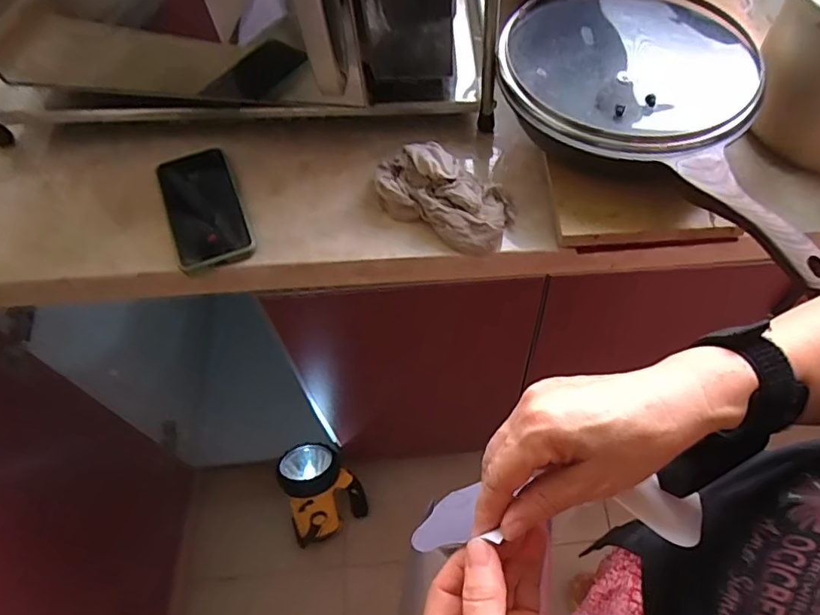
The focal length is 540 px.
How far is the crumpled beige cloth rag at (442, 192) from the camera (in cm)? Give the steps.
Opposite edges: (381, 162), (508, 228)
Real span ≈ 15.6 cm
Apparent span = √((508 - 381)² + (228 - 162)²) = 143 px
Depth = focal length · real span / apparent span = 540 · 15.6 / 143 = 58.9 cm
